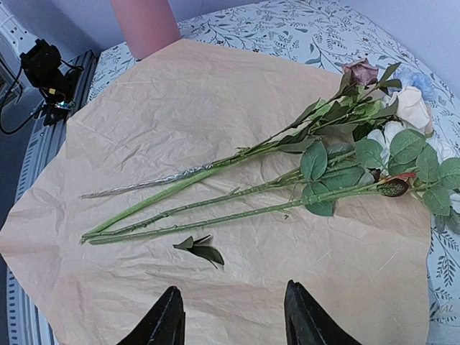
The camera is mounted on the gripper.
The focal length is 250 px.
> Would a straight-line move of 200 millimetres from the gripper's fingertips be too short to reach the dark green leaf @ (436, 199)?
yes
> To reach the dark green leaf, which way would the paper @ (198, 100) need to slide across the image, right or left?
right
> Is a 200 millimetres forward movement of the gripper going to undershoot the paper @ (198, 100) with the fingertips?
yes
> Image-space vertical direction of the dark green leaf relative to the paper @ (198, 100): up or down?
down
